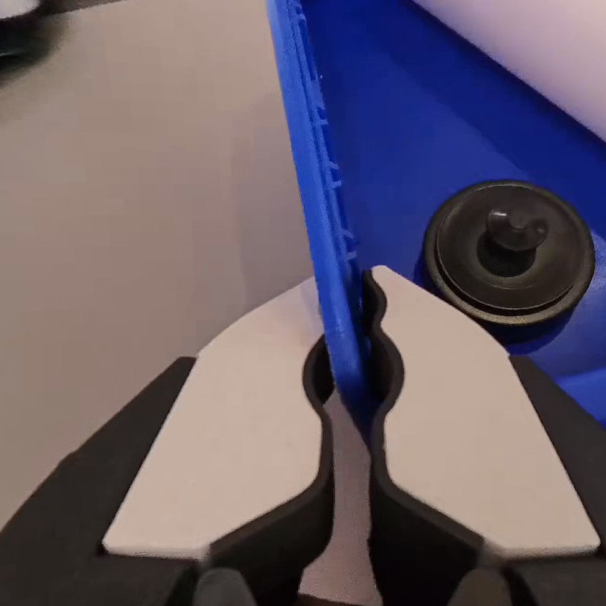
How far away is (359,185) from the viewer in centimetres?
23.2

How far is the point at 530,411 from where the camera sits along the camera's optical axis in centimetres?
7.8

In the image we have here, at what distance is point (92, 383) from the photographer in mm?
268

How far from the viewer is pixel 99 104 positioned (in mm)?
374

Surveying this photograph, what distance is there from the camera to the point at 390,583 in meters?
0.182

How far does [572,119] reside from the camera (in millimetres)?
225

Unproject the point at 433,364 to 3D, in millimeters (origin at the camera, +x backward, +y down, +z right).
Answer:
(-90, 11, 25)

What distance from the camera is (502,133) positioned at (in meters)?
0.230

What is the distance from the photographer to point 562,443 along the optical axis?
0.237ft

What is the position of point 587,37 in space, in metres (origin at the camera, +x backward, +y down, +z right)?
(-0.175, -0.098, 0.106)

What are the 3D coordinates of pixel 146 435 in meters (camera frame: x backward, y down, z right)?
(-0.081, 0.021, -0.023)

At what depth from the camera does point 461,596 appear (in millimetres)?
55
